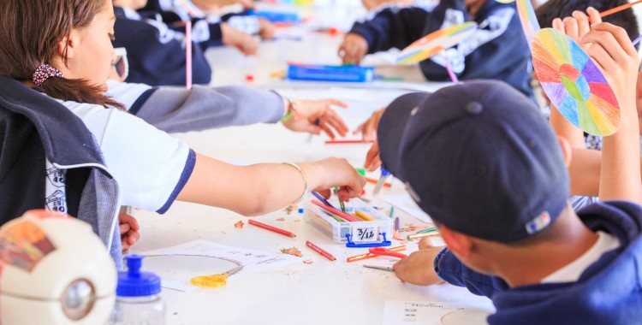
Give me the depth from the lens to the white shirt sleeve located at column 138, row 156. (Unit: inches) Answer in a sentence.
From the viewpoint of this photo, the white shirt sleeve located at column 138, row 156 is 65.7 in away.
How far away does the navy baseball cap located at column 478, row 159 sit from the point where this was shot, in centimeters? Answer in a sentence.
From the viewpoint of this photo, the navy baseball cap located at column 478, row 159 is 134.9 cm away.
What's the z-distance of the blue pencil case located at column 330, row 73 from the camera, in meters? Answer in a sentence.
From the lens, the blue pencil case located at column 330, row 73 is about 2.846 m away.
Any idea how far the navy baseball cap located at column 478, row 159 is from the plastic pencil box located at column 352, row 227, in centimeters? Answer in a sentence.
Measured in 3D, the distance from the navy baseball cap located at column 478, row 159 to the plastic pencil box located at column 352, row 227 is 55.2 cm.
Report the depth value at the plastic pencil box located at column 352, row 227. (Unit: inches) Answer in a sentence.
The plastic pencil box located at column 352, row 227 lies at roughly 73.9 in from the camera.
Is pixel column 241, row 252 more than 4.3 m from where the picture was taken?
no
